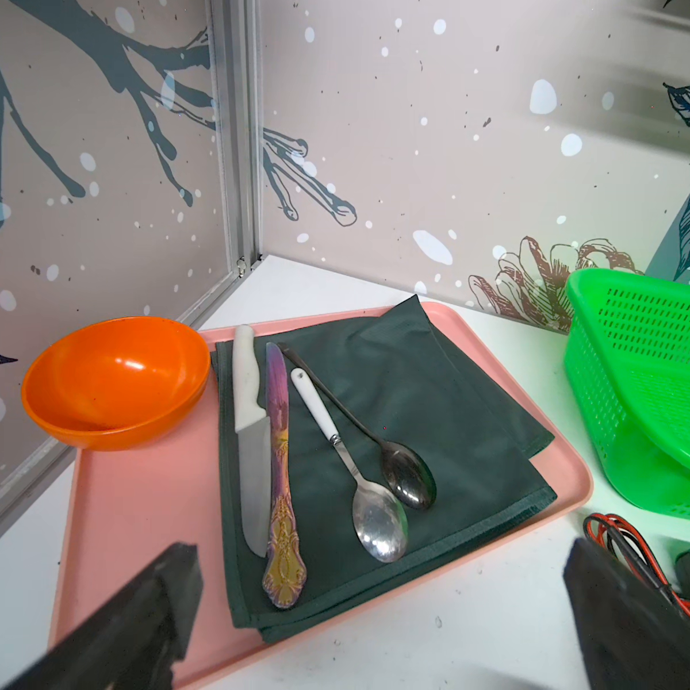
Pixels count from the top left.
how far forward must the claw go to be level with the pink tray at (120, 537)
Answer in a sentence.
Only counting the approach direction, the pink tray at (120, 537) is forward of the fingertip plane by 10.2 cm.
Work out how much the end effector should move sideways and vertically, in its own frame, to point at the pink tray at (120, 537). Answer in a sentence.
To center the pink tray at (120, 537) on the tool axis, the gripper moves 16.7 cm to the left and 12.8 cm down.
